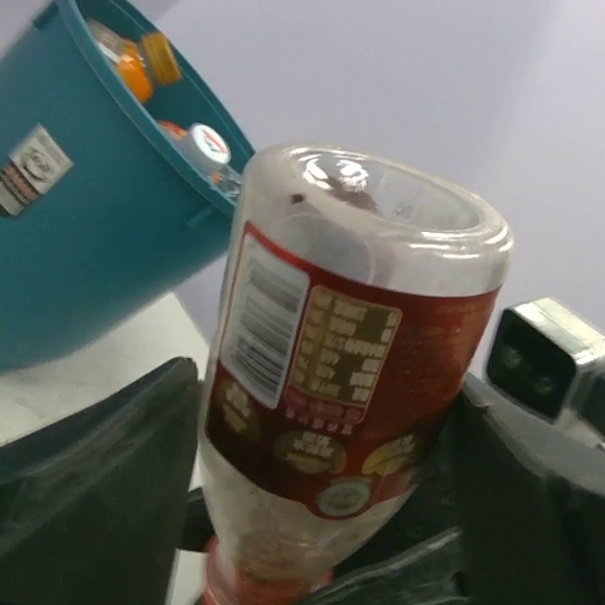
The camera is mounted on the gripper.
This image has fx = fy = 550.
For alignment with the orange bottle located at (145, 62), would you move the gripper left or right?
left
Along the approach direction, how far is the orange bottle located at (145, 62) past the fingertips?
14.1 inches
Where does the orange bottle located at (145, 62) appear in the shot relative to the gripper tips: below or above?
above
